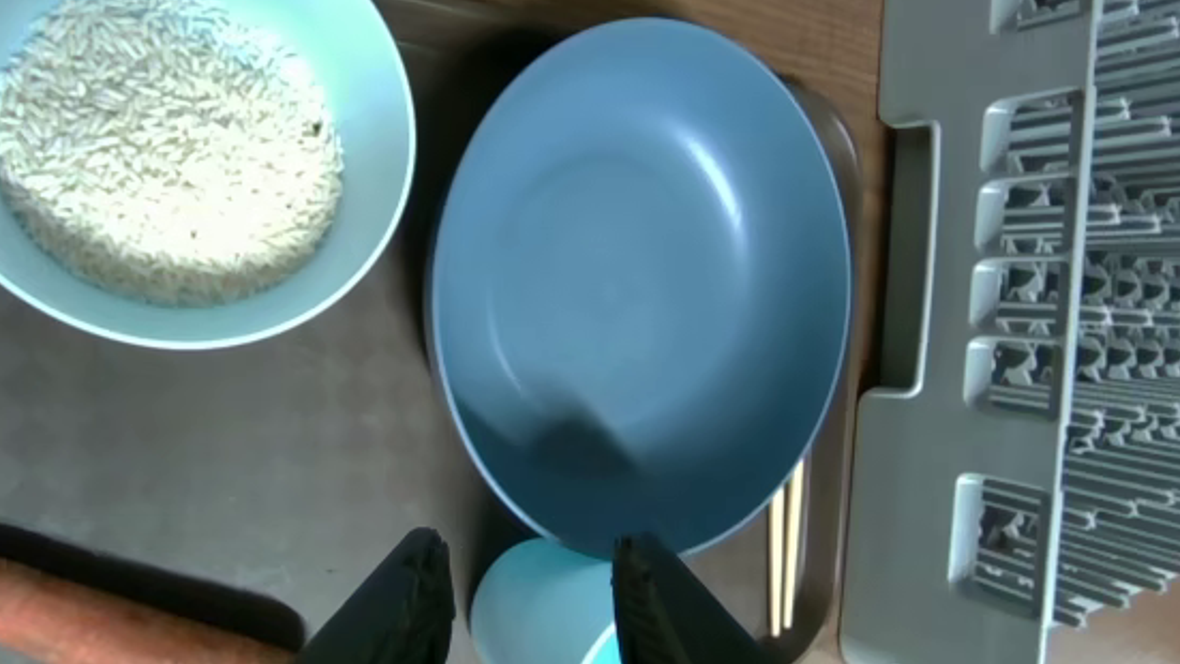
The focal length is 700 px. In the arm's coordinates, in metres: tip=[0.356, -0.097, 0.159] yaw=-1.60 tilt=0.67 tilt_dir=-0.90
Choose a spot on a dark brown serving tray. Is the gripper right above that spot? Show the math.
Dark brown serving tray: pixel (243, 465)
Spot straight below the gripper: (270, 397)
Error right in the image ≈ -0.009 m
Error up in the image ≈ -0.022 m
Image right, in the arm's axes = (cos(yaw), sin(yaw)) = (cos(-1.60), sin(-1.60)) = (-0.029, -1.000)
Image up, in the arm's axes = (-sin(yaw), cos(yaw)) = (1.000, -0.029)
Move = error right · image right + error up · image up = -0.009 · (-0.029, -1.000) + (-0.022) · (1.000, -0.029) = (-0.022, 0.010) m
Goal = tip + move = (0.356, -0.097) + (-0.022, 0.010) = (0.334, -0.087) m
Distance to move = √((-0.022)² + 0.010²) = 0.024 m
Lined up (within 0.02 m)? 0.024 ≥ 0.02, so no
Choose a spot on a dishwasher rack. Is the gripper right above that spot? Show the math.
Dishwasher rack: pixel (1026, 502)
Spot straight below the gripper: (270, 397)
Error right in the image ≈ 0.329 m
Error up in the image ≈ -0.063 m
Image right, in the arm's axes = (cos(yaw), sin(yaw)) = (cos(-1.60), sin(-1.60)) = (-0.029, -1.000)
Image up, in the arm's axes = (-sin(yaw), cos(yaw)) = (1.000, -0.029)
Move = error right · image right + error up · image up = 0.329 · (-0.029, -1.000) + (-0.063) · (1.000, -0.029) = (-0.073, -0.327) m
Goal = tip + move = (0.356, -0.097) + (-0.073, -0.327) = (0.283, -0.424) m
Distance to move = √((-0.073)² + (-0.327)²) = 0.335 m
Lined up (within 0.02 m)? 0.335 ≥ 0.02, so no
